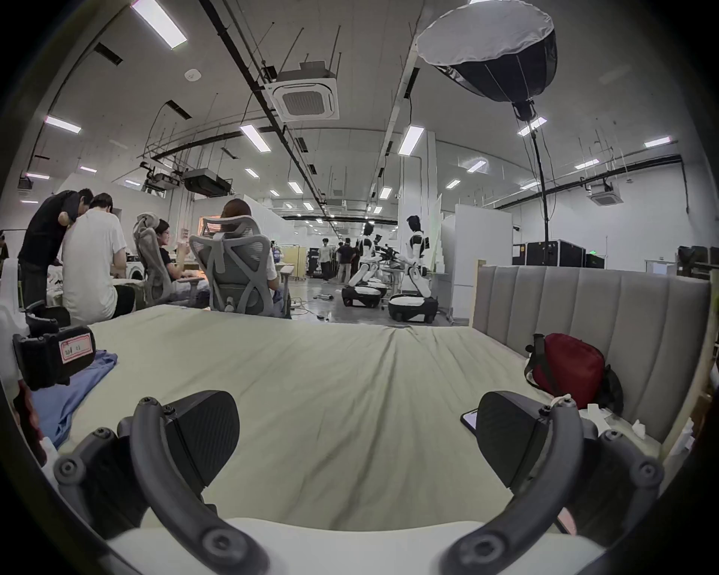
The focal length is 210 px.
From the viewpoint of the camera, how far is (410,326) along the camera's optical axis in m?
1.060

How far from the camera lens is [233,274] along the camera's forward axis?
1082mm

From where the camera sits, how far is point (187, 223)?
5624mm

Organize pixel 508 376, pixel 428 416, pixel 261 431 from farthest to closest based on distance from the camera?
pixel 508 376
pixel 428 416
pixel 261 431

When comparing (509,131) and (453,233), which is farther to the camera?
(509,131)

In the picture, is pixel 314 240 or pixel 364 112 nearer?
pixel 364 112

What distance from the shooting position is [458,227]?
283.1 cm

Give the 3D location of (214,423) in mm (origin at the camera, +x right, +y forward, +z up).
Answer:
(-60, 63, -56)

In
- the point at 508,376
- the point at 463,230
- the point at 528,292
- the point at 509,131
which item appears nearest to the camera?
the point at 508,376

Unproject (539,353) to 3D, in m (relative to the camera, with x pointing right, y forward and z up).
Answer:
(0.512, 0.447, -0.186)

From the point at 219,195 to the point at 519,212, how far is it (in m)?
10.613

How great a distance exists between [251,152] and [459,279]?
23.508 feet

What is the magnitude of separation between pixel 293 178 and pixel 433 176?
15.498 ft

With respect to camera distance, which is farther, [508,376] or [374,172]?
[374,172]

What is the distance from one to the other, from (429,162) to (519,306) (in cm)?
625.5

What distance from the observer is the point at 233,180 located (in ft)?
20.064

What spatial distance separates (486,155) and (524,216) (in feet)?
8.275

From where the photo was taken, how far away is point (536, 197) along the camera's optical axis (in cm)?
511.6

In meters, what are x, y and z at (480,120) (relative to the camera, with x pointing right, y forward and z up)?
(3.186, 3.878, 4.413)

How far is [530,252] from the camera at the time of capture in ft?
10.748

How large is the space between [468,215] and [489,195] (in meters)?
5.259

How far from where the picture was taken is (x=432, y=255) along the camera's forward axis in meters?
3.401

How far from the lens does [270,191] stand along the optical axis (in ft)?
23.635
